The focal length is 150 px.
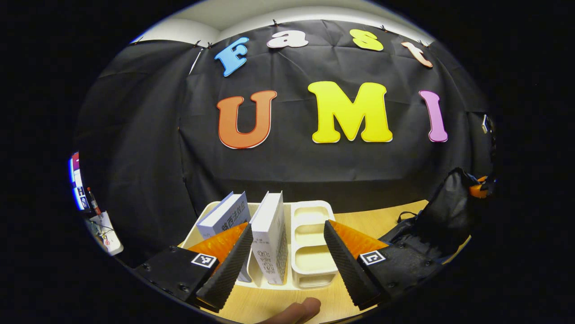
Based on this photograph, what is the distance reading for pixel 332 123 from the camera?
1.711 ft

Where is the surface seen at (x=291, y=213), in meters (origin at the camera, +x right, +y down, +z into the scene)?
(0.011, 0.136, 0.327)

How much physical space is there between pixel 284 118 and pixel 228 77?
1.397ft

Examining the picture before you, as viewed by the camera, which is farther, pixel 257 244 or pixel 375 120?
pixel 375 120

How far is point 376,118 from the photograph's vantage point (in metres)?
0.472

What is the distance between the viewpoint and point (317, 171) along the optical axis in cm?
56.0

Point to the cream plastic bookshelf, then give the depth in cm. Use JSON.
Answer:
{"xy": [309, 243], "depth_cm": 23.7}

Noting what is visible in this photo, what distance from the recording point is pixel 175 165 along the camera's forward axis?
61.0cm

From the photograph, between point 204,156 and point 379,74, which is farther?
point 204,156

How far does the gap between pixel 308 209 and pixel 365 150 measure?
0.367 m

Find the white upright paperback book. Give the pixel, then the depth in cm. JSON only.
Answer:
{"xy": [269, 238], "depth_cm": 17.1}

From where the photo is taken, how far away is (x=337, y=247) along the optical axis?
0.094 metres

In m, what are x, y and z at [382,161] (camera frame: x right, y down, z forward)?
(0.395, -0.011, 0.498)

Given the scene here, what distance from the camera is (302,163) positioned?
57.0 centimetres

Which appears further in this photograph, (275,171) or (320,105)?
(275,171)

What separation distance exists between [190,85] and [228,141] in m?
0.525

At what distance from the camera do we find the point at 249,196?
63.1cm

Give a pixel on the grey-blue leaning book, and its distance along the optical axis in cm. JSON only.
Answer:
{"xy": [222, 218], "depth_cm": 19.9}

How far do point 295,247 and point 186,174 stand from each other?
0.734 meters

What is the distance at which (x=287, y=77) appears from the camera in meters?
0.526
